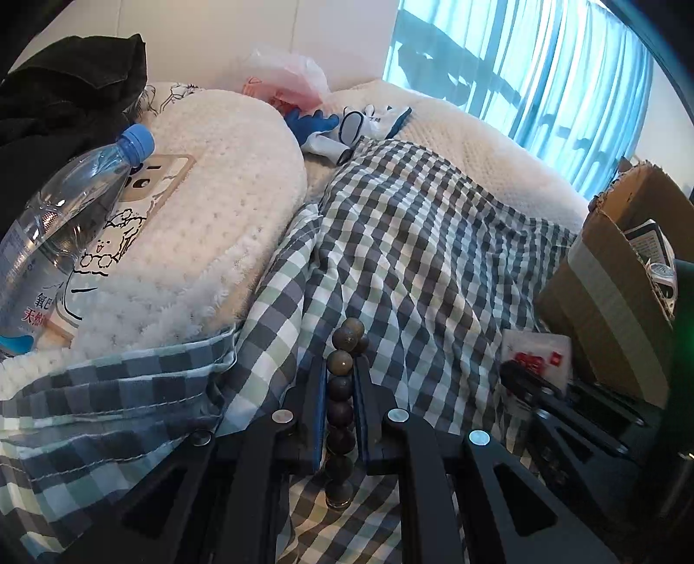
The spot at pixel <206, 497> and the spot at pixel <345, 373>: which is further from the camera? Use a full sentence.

Out of the spot at pixel <206, 497> and the spot at pixel <345, 373>, the one further from the camera is the spot at pixel <345, 373>.

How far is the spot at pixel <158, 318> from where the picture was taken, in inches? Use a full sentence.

The estimated depth of the spot at pixel <158, 318> from the camera is 3.3 in.

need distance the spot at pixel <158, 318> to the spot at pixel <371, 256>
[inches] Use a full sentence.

Measured point to point, the spot at pixel <158, 318> and the spot at pixel <371, 256> are 5.7 in apart.

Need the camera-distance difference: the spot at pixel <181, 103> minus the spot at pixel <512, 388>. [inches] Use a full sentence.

Taking the spot at pixel <512, 388> as the reference, the spot at pixel <181, 103> is farther away by 2.9 in.

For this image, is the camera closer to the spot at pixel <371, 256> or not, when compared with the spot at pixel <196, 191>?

No

